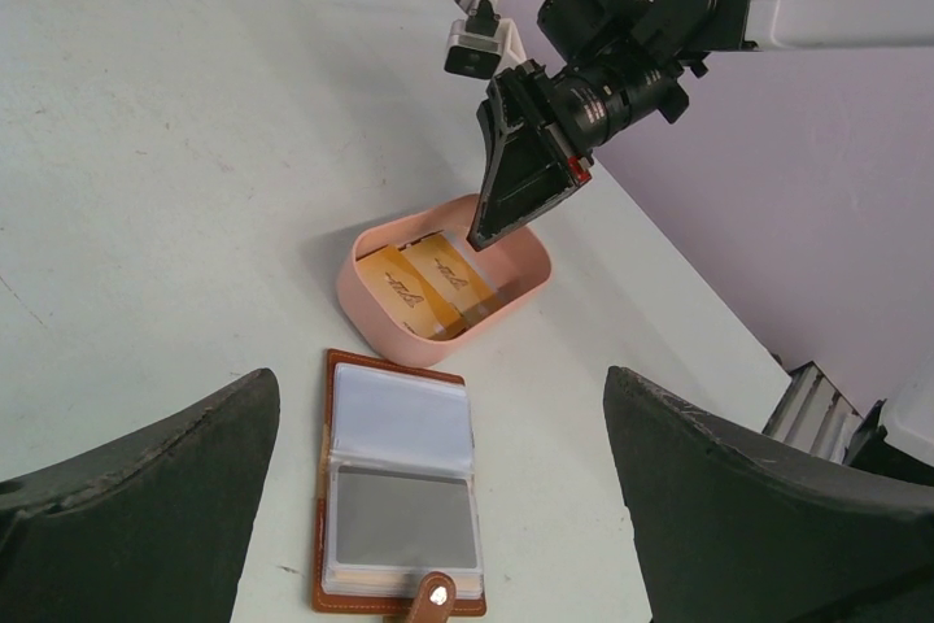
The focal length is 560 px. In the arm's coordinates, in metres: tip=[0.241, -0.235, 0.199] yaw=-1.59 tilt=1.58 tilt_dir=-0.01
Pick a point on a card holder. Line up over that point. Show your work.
Card holder: at (396, 519)
Where the gripper would land: (263, 568)
Offset right in the image ≈ 0.065 m
Offset up in the image ≈ 0.032 m
Image right, in the arm's axes = (cos(yaw), sin(yaw)) = (cos(-1.59), sin(-1.59)) = (-0.019, -1.000)
Image up, in the arm's axes = (-sin(yaw), cos(yaw)) = (1.000, -0.019)
Move = offset right × image right + offset up × image up = 0.065 × (-0.019, -1.000) + 0.032 × (1.000, -0.019) = (0.031, -0.066) m
Goal = tip + move = (0.241, -0.235) + (0.031, -0.066) = (0.272, -0.301) m
Distance to move = √(0.031² + (-0.066)²) = 0.073 m
Lined up before the move (within 0.02 m)? 0.073 ≥ 0.02, so no
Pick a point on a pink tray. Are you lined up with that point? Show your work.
Pink tray: at (514, 262)
Where the gripper would land: (263, 568)
Offset right in the image ≈ 0.156 m
Offset up in the image ≈ 0.269 m
Image right, in the arm's axes = (cos(yaw), sin(yaw)) = (cos(-1.59), sin(-1.59)) = (-0.019, -1.000)
Image up, in the arm's axes = (-sin(yaw), cos(yaw)) = (1.000, -0.019)
Move = offset right × image right + offset up × image up = 0.156 × (-0.019, -1.000) + 0.269 × (1.000, -0.019) = (0.266, -0.161) m
Goal = tip + move = (0.241, -0.235) + (0.266, -0.161) = (0.507, -0.396) m
Distance to move = √(0.266² + (-0.161)²) = 0.311 m
Lined up (within 0.02 m)? 0.311 ≥ 0.02, so no
